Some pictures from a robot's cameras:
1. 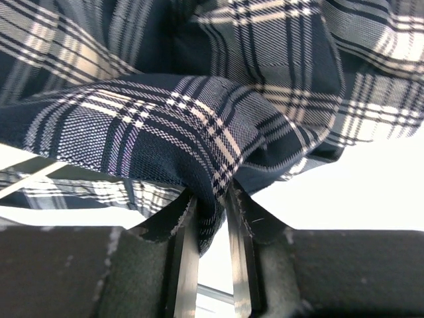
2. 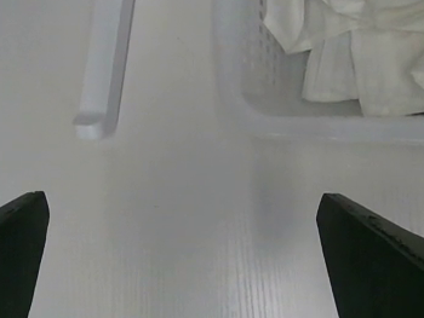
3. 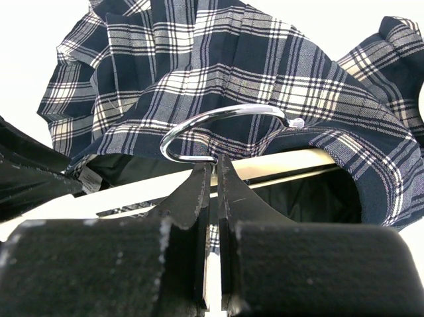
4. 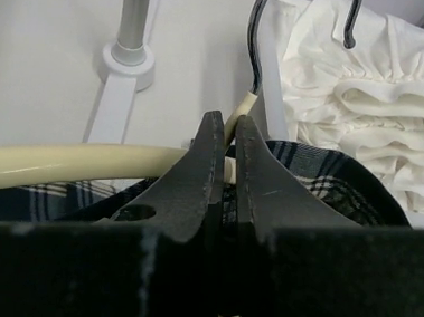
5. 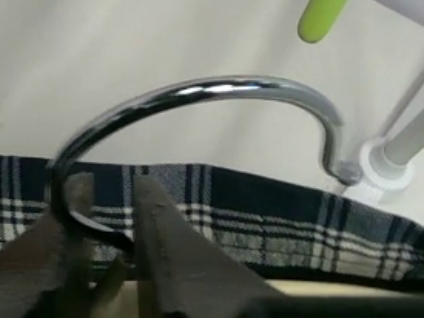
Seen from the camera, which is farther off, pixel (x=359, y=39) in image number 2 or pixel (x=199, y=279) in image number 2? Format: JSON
{"result": "pixel (x=199, y=279) in image number 2"}
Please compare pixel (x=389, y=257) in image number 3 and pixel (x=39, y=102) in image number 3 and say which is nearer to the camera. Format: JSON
{"result": "pixel (x=389, y=257) in image number 3"}
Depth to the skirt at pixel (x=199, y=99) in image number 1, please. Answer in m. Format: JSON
{"result_m": 0.144}
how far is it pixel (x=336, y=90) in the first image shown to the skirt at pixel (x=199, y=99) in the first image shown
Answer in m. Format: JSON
{"result_m": 0.083}
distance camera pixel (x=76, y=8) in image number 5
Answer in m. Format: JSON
{"result_m": 0.590}
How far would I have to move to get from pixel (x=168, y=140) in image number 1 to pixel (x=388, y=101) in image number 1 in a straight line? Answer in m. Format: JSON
{"result_m": 0.123}
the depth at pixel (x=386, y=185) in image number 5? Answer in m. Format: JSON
{"result_m": 0.559}
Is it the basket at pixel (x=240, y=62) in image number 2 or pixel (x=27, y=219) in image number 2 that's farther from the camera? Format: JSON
{"result": "basket at pixel (x=240, y=62) in image number 2"}
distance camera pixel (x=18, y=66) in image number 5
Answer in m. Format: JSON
{"result_m": 0.558}
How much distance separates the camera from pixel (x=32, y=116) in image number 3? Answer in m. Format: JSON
{"result_m": 0.456}
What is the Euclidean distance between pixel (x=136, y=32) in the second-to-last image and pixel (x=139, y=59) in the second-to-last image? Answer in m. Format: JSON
{"result_m": 0.032}
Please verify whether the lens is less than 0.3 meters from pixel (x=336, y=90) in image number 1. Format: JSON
{"result": true}
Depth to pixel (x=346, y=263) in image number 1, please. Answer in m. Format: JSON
{"result_m": 0.037}
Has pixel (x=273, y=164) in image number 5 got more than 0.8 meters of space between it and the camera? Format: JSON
{"result": false}
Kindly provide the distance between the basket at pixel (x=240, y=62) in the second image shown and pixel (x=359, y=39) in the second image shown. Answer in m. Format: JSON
{"result_m": 0.080}
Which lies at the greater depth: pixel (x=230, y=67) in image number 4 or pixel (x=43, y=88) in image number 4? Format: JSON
{"result": "pixel (x=230, y=67) in image number 4"}
